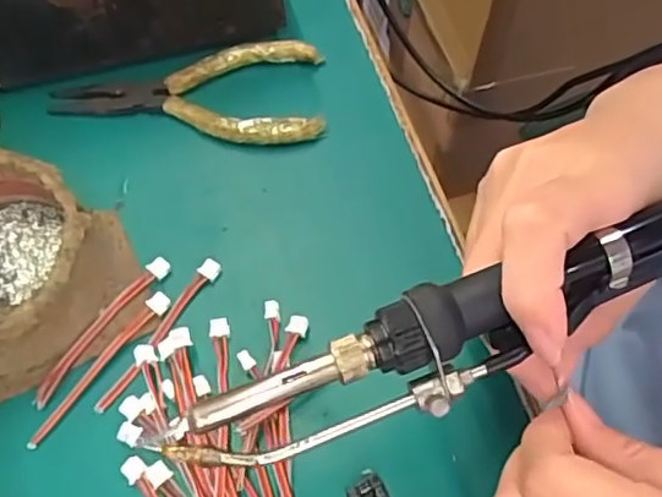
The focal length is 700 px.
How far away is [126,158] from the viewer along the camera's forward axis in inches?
13.26

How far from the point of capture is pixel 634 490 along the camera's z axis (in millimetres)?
181

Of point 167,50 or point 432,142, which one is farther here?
point 432,142

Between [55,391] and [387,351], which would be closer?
[387,351]

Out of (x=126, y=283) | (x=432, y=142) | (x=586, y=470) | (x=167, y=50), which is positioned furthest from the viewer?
(x=432, y=142)

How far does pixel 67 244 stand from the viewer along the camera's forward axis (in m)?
0.274

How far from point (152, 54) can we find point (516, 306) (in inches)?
9.72

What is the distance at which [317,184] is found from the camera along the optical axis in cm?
33.6

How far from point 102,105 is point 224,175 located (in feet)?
0.240

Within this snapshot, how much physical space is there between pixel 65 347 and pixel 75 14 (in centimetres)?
14.8

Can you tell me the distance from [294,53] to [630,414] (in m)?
0.255

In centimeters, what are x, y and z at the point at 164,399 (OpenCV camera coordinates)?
(-6.7, 6.1, 28.5)

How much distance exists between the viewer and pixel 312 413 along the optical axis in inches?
11.14

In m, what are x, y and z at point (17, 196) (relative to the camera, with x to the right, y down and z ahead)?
(-0.140, -0.023, 0.320)

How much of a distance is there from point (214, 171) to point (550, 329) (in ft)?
0.631

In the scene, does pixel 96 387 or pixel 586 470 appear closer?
pixel 586 470

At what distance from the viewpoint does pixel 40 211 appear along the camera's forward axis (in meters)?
0.321

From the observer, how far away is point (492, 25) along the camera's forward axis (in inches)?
24.30

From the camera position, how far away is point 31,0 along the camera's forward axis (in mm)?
306

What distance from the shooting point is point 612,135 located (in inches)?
8.90

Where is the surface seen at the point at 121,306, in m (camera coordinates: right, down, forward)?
(-0.089, 0.025, 0.303)

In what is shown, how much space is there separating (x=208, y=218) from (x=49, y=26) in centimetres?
11.2

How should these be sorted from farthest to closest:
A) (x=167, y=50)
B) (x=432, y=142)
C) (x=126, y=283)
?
(x=432, y=142) > (x=167, y=50) > (x=126, y=283)
